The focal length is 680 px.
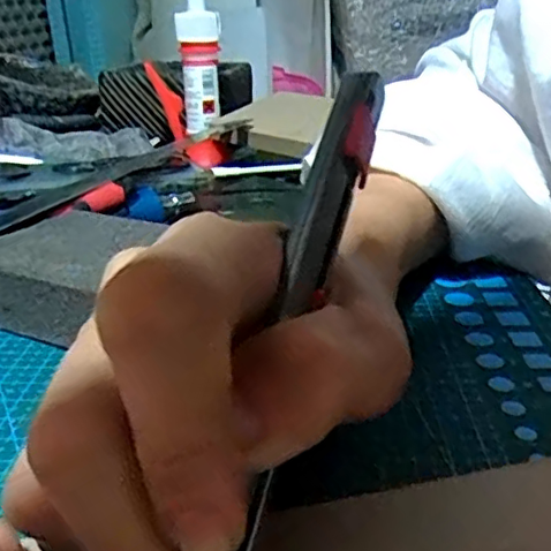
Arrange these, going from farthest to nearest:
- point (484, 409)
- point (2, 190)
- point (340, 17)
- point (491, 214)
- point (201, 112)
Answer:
point (340, 17)
point (201, 112)
point (2, 190)
point (491, 214)
point (484, 409)

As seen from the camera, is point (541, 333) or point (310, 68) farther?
point (310, 68)

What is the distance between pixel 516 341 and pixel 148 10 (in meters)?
1.45

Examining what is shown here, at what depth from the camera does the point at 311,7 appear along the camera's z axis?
1.66 m

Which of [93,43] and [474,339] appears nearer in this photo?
[474,339]

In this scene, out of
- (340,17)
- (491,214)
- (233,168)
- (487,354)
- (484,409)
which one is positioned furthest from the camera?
(340,17)

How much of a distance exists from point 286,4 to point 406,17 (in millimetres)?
316

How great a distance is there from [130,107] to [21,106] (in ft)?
0.27

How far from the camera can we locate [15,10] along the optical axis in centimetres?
118.5

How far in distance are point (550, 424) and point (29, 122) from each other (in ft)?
1.47

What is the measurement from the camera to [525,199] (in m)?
0.28

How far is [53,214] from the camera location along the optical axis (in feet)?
1.03

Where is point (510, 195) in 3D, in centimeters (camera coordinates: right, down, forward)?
(9.6, -3.3, 27.5)

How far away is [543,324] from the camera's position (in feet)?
0.85

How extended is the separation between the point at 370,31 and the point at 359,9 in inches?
2.01

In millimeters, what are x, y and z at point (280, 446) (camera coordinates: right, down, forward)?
(1, 30, 122)

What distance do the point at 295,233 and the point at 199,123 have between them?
0.36 metres

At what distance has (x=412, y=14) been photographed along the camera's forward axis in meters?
1.42

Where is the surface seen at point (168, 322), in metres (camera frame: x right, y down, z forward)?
(-0.015, 0.007, 0.100)

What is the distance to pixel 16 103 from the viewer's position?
53.7 cm

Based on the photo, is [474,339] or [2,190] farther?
[2,190]

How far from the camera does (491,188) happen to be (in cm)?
27.1

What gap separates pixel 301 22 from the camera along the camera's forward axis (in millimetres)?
1635
